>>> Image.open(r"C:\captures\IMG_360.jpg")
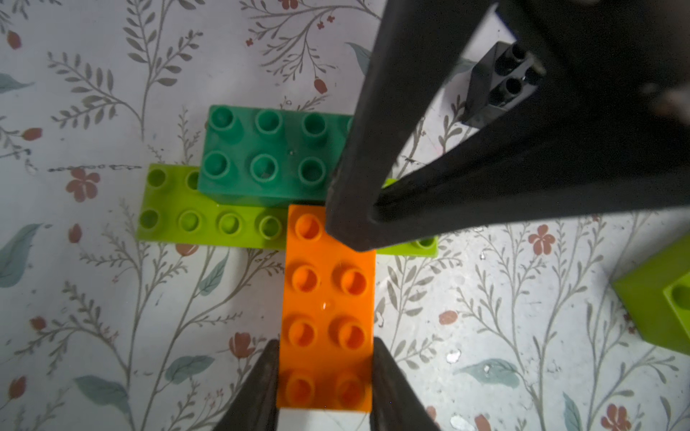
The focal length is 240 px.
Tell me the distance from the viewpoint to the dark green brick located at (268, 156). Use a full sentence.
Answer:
The camera's distance to the dark green brick located at (268, 156) comes out to 8.7 centimetres.
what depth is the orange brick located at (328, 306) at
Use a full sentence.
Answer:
From the viewpoint of this photo, the orange brick located at (328, 306) is 8.6 centimetres away.
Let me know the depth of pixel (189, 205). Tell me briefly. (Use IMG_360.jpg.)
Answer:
Pixel (189, 205) has a depth from the camera of 10.4 centimetres.
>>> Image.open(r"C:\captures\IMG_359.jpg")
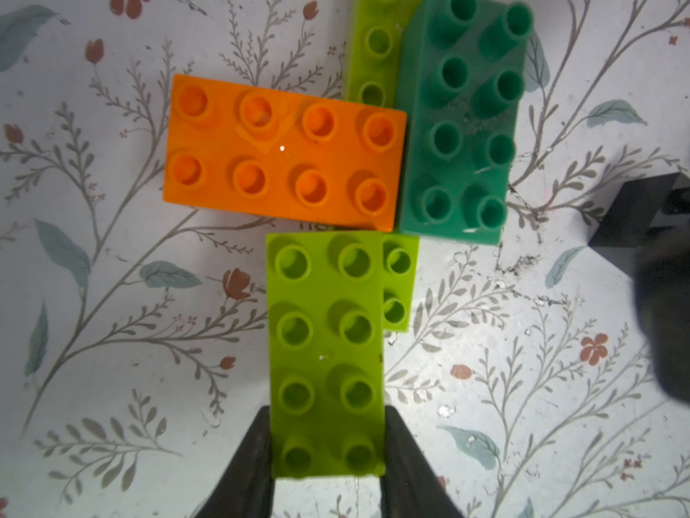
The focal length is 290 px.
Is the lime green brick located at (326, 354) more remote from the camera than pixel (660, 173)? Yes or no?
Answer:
no
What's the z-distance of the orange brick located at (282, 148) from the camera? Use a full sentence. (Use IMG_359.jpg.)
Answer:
The orange brick located at (282, 148) lies at roughly 8.1 centimetres from the camera.
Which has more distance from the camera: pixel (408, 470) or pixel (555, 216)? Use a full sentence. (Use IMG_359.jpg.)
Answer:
Ranking pixel (555, 216) and pixel (408, 470) by depth, the farther comes out as pixel (555, 216).
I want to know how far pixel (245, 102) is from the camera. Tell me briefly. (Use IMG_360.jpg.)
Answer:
The image puts pixel (245, 102) at a depth of 12.1 centimetres.
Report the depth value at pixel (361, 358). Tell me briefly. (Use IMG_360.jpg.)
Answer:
Pixel (361, 358) sits 8.3 centimetres from the camera.
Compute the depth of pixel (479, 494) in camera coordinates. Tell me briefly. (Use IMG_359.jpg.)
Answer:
Pixel (479, 494) has a depth from the camera of 13.2 centimetres.
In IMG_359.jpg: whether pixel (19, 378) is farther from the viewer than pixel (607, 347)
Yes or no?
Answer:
no
